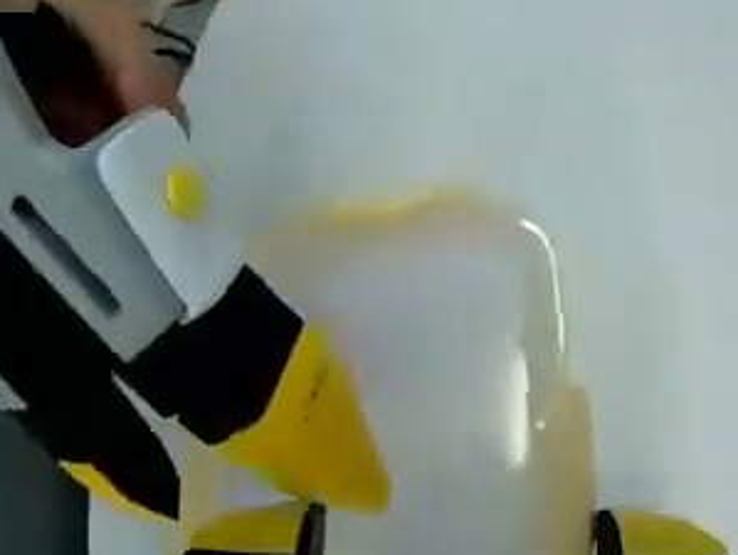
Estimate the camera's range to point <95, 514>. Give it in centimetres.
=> Point <95, 514> sits 23.8 centimetres from the camera.
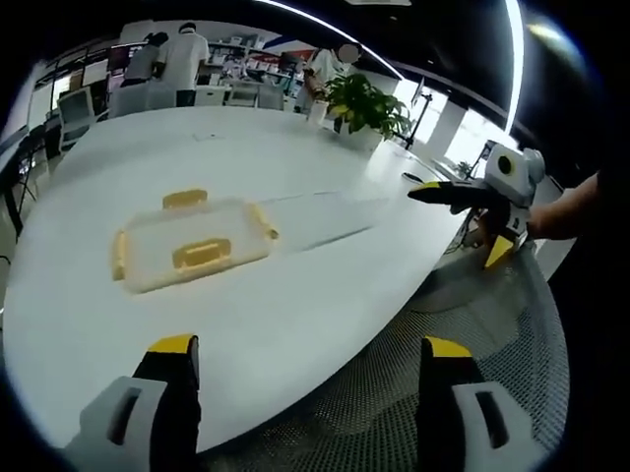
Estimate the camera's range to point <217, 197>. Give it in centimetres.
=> Point <217, 197> sits 28.7 centimetres from the camera.
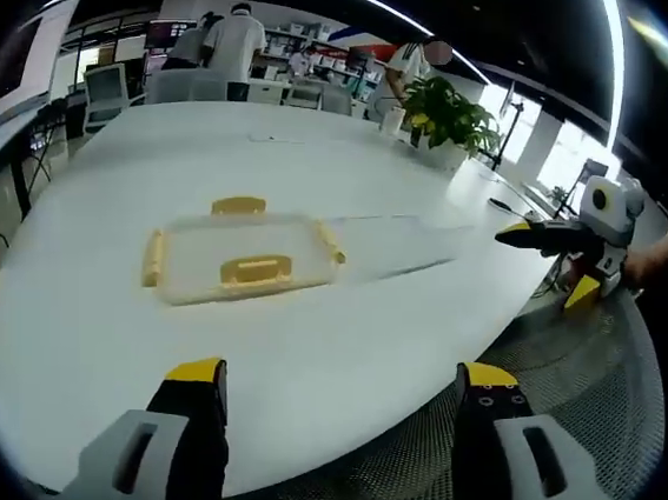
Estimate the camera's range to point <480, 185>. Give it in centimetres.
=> Point <480, 185> sits 88.9 centimetres from the camera.
